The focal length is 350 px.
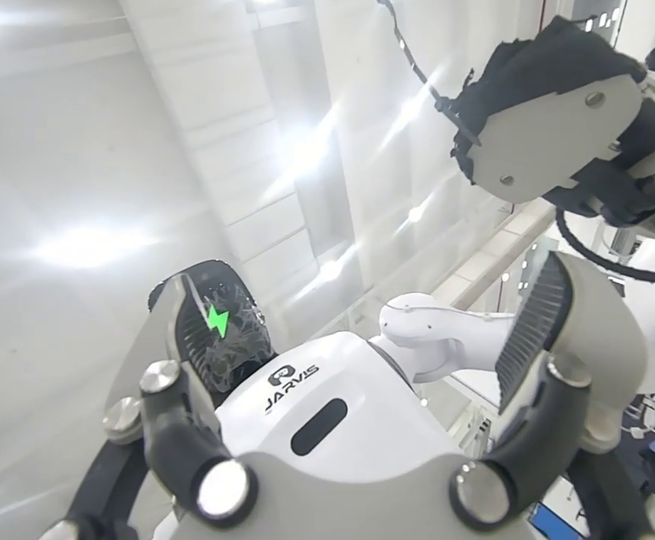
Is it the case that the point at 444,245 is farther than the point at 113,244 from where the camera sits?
Yes

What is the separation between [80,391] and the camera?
187.52 inches

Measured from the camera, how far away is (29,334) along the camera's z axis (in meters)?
4.30

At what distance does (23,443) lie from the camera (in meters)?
4.67

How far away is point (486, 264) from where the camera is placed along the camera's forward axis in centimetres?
684.8

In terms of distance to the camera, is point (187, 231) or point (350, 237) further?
point (350, 237)

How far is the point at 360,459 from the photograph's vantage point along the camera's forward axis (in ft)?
1.14

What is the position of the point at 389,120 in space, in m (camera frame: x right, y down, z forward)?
(1.021, -2.400, 5.219)

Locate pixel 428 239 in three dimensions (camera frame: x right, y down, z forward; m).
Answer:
(2.045, -0.623, 6.635)

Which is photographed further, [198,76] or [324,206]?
[324,206]

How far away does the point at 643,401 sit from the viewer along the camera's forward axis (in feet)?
12.93

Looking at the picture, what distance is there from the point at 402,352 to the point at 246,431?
262mm

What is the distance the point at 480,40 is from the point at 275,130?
412.0 cm

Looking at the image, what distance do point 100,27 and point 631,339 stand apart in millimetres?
4874

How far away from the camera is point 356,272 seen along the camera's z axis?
6.12 metres

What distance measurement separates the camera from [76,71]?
3608 mm

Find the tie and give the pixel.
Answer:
(406, 50)

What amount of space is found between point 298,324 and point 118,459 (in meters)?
5.97
